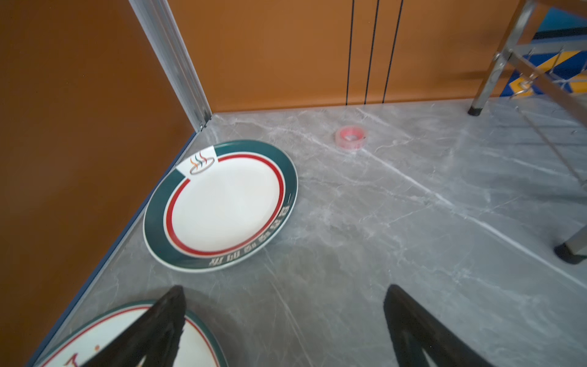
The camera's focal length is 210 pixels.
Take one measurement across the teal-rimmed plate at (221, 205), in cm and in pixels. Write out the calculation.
Real size ≈ 19.4 cm
Opposite edges: (145, 240), (295, 171)
Apparent size = √((295 − 145)² + (240 − 171)²) = 165 px
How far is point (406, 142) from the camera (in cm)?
31.2
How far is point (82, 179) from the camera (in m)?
0.277
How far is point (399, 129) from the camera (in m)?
0.333
